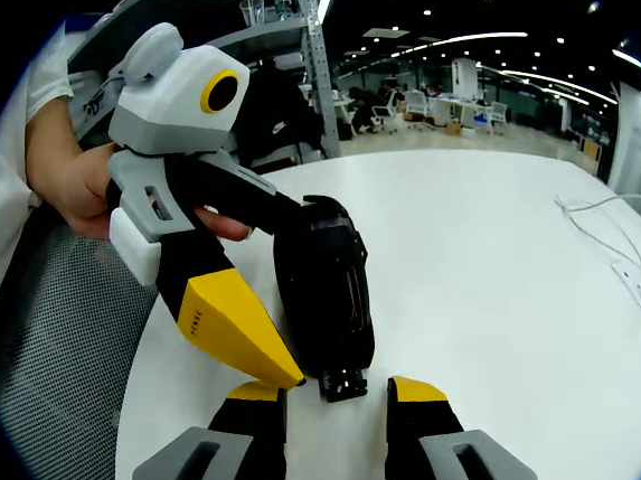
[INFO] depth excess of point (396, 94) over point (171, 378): 152.2 inches
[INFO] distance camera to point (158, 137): 3.3 inches
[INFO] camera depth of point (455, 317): 5.7 inches
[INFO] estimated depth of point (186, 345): 6.5 inches
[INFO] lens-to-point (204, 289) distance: 2.6 inches
